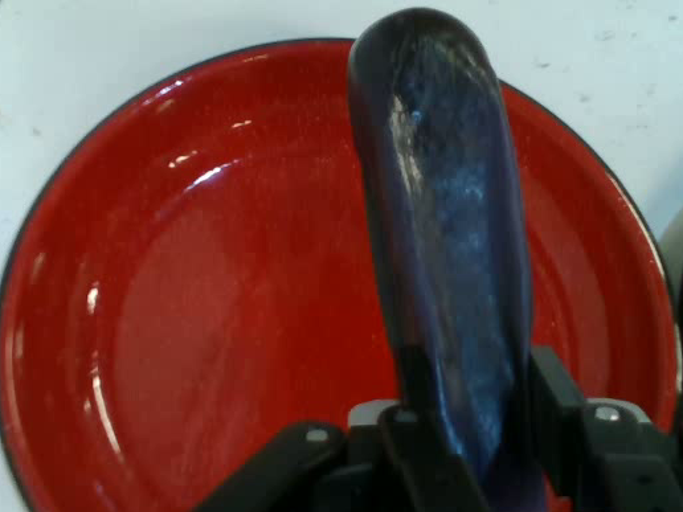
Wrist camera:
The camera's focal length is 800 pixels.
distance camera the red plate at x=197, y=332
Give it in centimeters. About 31.3 centimeters.
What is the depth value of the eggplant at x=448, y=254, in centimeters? Approximately 17.0 centimeters.
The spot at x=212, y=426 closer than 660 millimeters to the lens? Yes
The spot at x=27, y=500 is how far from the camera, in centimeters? About 25.8 centimeters.
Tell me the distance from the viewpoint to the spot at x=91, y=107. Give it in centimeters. Estimated at 35.5 centimeters.
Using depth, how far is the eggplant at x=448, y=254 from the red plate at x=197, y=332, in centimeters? Around 16.7 centimeters, point to point.
